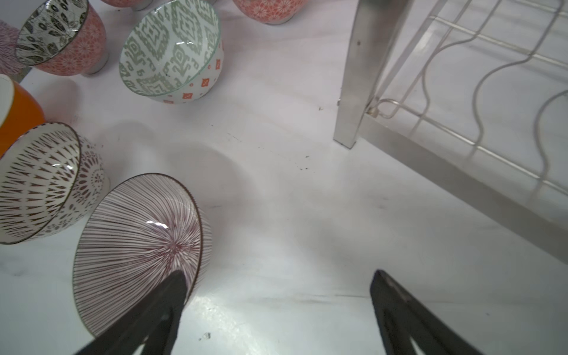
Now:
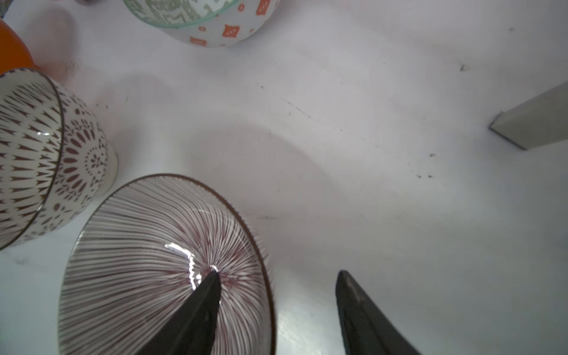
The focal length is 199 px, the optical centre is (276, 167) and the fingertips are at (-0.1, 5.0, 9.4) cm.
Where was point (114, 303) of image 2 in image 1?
[108, 267]
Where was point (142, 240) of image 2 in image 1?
[128, 225]
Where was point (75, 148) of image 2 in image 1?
[86, 168]
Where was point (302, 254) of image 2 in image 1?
[235, 225]
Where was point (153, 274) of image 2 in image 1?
[135, 250]
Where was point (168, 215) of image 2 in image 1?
[147, 207]
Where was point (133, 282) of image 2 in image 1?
[122, 255]
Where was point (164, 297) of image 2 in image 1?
[142, 266]
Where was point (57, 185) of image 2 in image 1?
[74, 191]
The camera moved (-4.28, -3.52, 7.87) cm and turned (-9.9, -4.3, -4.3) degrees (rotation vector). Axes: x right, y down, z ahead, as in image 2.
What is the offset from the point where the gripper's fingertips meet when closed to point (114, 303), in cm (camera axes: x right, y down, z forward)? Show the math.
Same point in image 1: (108, 267)
Lens distortion: small
With the camera's turn undone = (108, 267) rotated by (9.9, 4.3, 4.3) degrees = (136, 212)
Parallax in y = 212 - 303 = -91 px
Pixels from centre = 212 - 167 = 45 px
Depth = (focal length * move down - pixels from centre * move ahead) / parallax = (199 * (-3.52) - 45 * 7.87) / (-91) = (-700.48 - 354.15) / (-91) = -1054.63 / (-91) = 11.6 cm
Right of the camera ~ -9.5 cm
Down from the camera ~ 7.5 cm
From the fingertips = (right, down, depth) - fingertips = (-9.5, 7.5, 11.6) - (-0.1, 5.0, 9.4) = (-9.4, 2.5, 2.2) cm
If I closed now, would that point be between the fingertips? no
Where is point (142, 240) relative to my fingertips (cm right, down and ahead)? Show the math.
Same point in image 1: (128, 225)
Lens distortion: small
With the camera's turn undone = (128, 225) rotated by (9.9, 4.3, 4.3) degrees = (151, 178)
Parallax in y = 178 - 240 = -62 px
Pixels from centre = 178 - 167 = 11 px
Depth = (focal length * move down - pixels from centre * move ahead) / parallax = (199 * (-3.52) - 11 * 7.87) / (-62) = (-700.48 - 86.57) / (-62) = -787.05 / (-62) = 12.7 cm
Right of the camera ~ -8.6 cm
Down from the camera ~ 4.4 cm
From the fingertips = (right, down, depth) - fingertips = (-8.6, 4.4, 12.7) - (-0.1, 5.0, 9.4) = (-8.5, -0.6, 3.3) cm
If I closed now, would that point be between the fingertips? no
